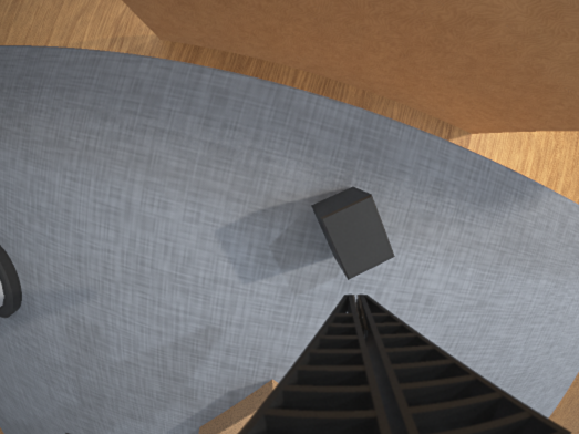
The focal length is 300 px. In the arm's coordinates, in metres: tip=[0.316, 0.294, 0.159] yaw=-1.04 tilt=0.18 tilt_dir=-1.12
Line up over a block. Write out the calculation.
Block: pixel (353, 230)
Spot straight below the gripper: (315, 232)
Gap right in the image ~ 0.018 m
Gap up in the image ~ 0.014 m
Image right, in the arm's axes = (cos(yaw), sin(yaw)) = (cos(-1.04), sin(-1.04)) = (0.506, -0.862)
Image up, in the arm's axes = (-sin(yaw), cos(yaw)) = (0.862, 0.506)
Move = gap right * image right + gap up * image up = 0.018 * (0.506, -0.862) + 0.014 * (0.862, 0.506) = (0.021, -0.008) m
Goal = tip + move = (0.316, 0.294) + (0.021, -0.008) = (0.337, 0.286) m
Length of the move = sqrt(0.021**2 + (-0.008)**2) = 0.022 m
Already lined up (within 0.02 m)? 0.022 >= 0.02, so no
